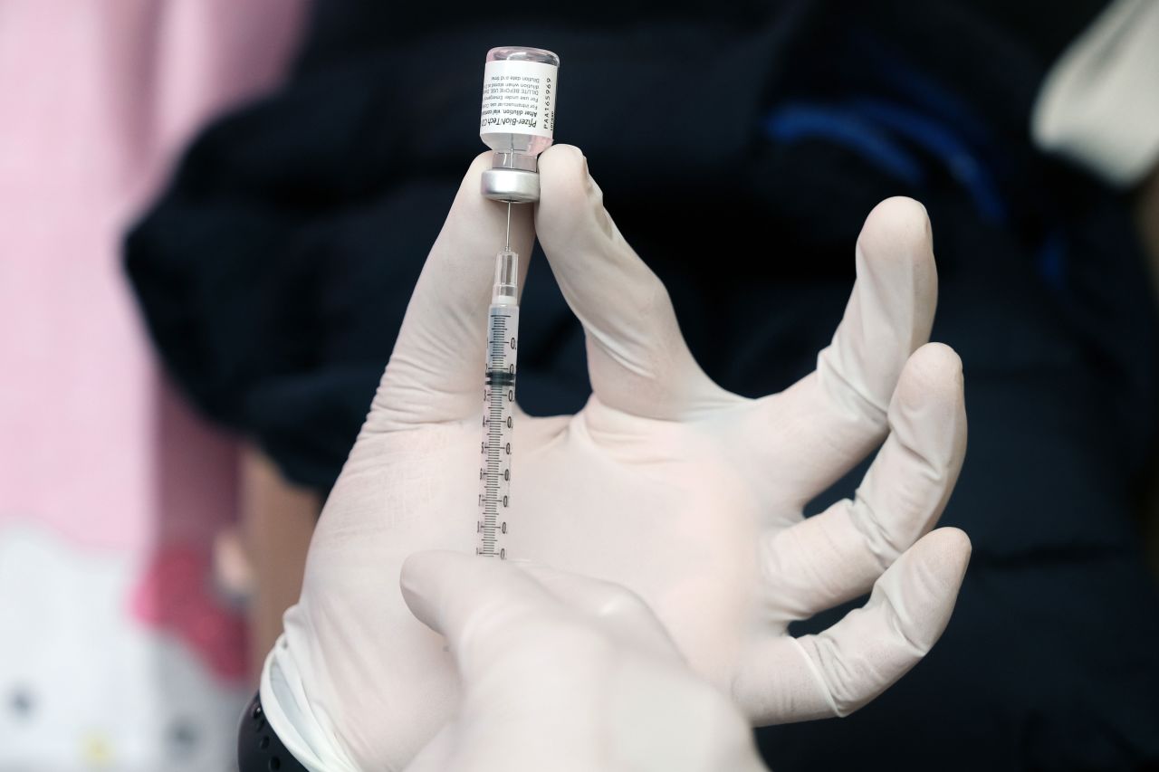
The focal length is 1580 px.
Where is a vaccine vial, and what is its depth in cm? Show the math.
Pixel: (517, 119)
Edge pixels: (509, 202), (524, 46)
Span in the image = √((524 − 509)² + (202 − 46)²) = 157 px
Actual span ≈ 3.3 cm
Depth = focal length × actual span / span in the image = 1580 × 3.3 / 157 = 33.2 cm
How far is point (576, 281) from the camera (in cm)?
35.5
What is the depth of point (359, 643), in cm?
35.9
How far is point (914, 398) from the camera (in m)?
0.345
